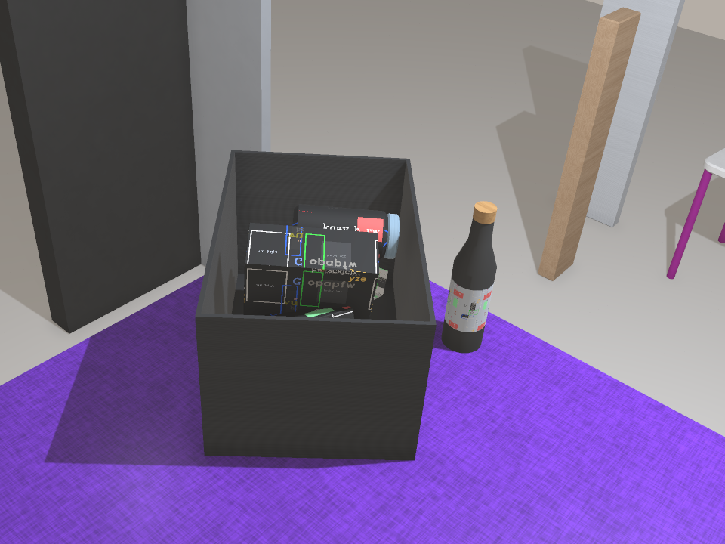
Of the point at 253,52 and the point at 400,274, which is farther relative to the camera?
the point at 253,52

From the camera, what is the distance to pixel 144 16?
7.017 ft

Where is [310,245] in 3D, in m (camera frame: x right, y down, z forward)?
(-0.064, -0.032, 0.985)

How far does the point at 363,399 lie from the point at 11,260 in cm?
210.7

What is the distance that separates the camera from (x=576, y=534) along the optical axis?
939mm

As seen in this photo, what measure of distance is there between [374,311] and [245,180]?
0.910ft

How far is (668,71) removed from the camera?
450.9 cm

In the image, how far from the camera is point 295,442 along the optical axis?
3.236ft

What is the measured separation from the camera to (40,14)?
6.269ft

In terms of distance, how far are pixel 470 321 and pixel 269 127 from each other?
128.0 cm

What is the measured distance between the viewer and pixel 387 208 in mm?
1233

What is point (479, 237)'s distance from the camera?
3.551ft

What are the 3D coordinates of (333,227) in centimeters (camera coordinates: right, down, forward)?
(-3.8, -5.8, 106.4)

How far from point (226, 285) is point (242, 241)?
0.155 m

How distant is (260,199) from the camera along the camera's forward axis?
121.7 centimetres

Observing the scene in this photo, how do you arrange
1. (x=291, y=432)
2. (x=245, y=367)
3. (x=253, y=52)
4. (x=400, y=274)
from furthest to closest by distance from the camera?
1. (x=253, y=52)
2. (x=400, y=274)
3. (x=291, y=432)
4. (x=245, y=367)

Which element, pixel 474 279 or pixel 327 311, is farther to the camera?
pixel 474 279
